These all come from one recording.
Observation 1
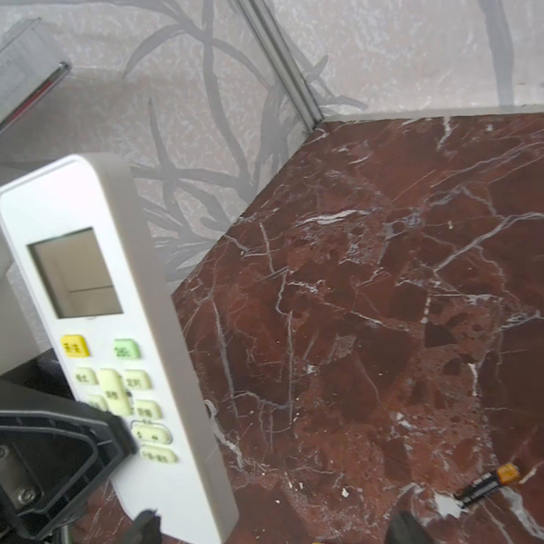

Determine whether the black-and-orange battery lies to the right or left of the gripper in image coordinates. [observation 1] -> Right.
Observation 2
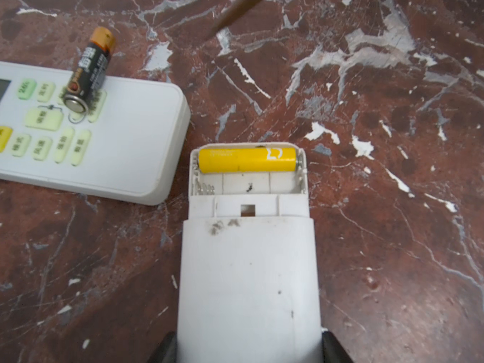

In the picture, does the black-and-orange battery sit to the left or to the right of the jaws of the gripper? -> Left.
